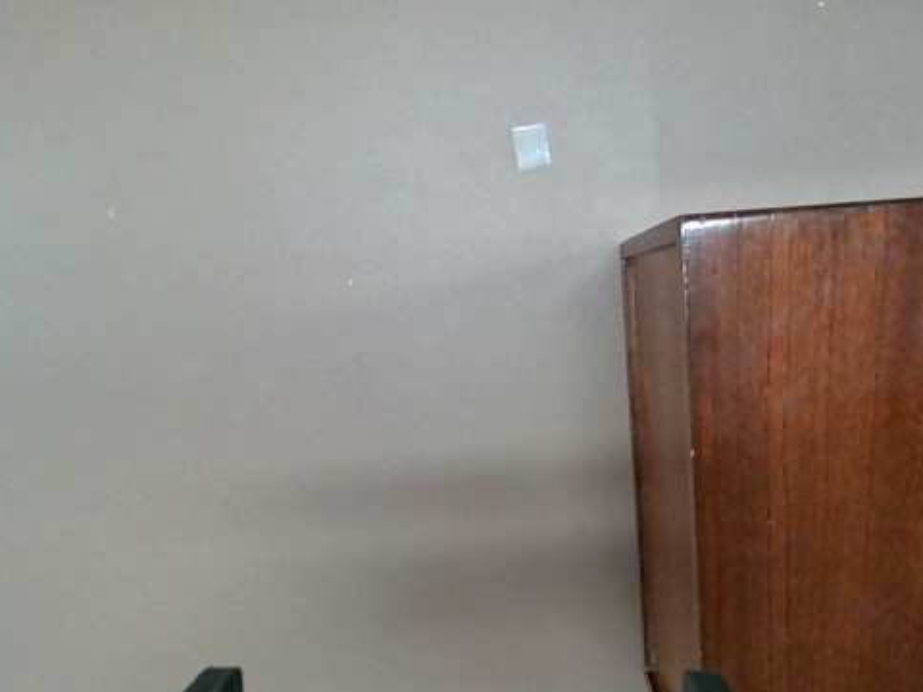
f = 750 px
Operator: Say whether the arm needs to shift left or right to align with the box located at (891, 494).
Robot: Right
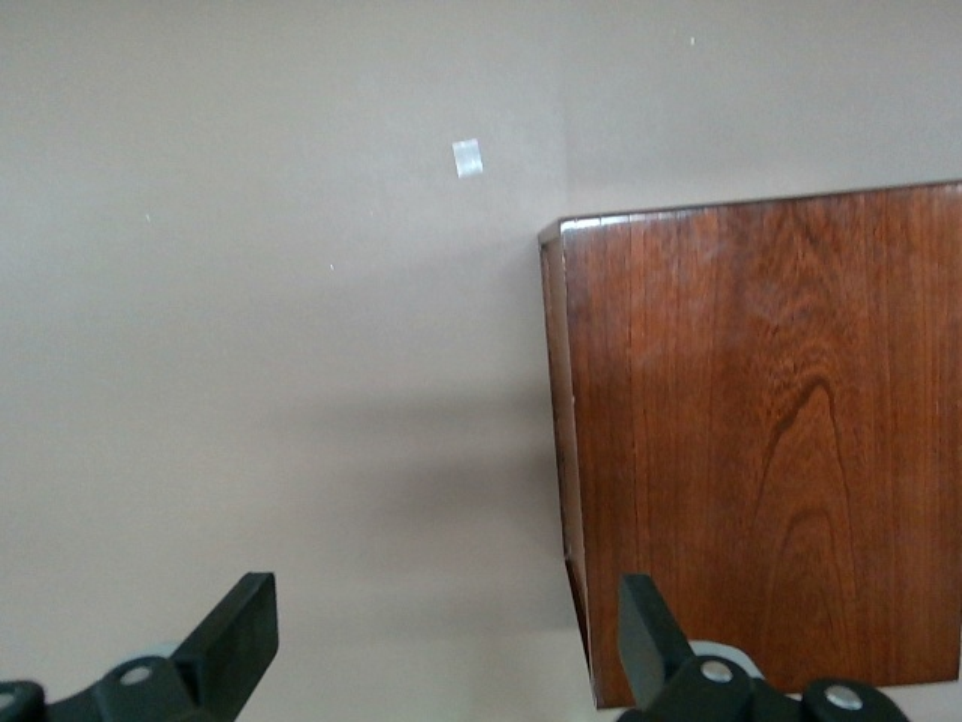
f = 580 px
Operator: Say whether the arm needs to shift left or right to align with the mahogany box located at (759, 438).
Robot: Right
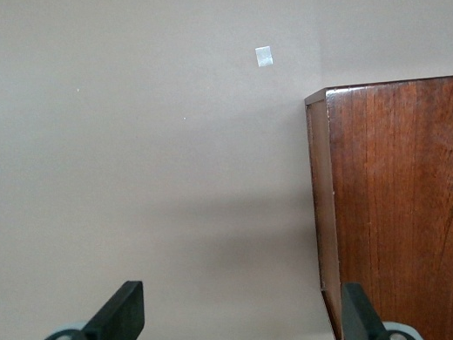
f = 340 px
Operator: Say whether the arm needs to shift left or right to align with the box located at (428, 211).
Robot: Right
